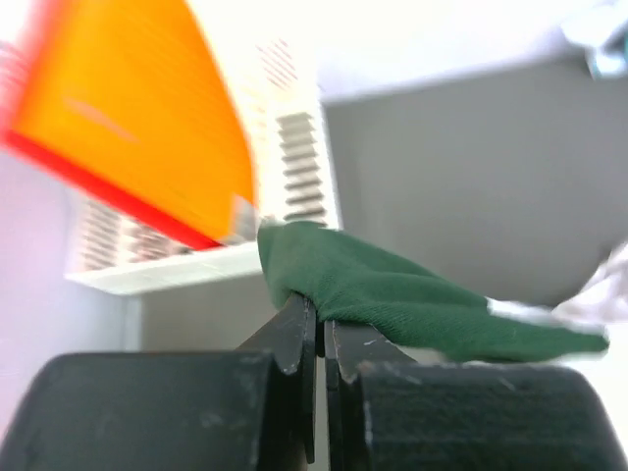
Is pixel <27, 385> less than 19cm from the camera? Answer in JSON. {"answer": false}
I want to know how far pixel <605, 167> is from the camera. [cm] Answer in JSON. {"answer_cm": 48.9}
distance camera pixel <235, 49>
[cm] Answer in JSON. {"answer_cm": 44.8}
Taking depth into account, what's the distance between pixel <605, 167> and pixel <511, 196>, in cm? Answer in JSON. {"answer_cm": 12.5}
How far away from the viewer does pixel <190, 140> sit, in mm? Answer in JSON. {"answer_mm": 385}
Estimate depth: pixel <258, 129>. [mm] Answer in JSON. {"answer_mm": 500}
